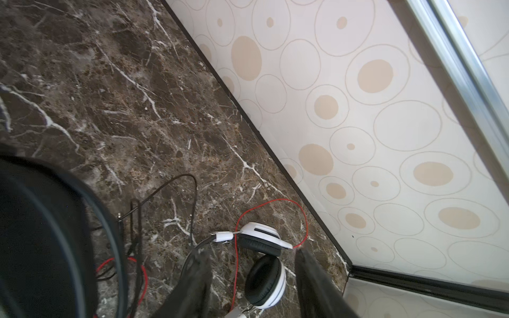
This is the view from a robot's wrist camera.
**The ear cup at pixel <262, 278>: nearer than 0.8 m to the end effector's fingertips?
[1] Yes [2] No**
1

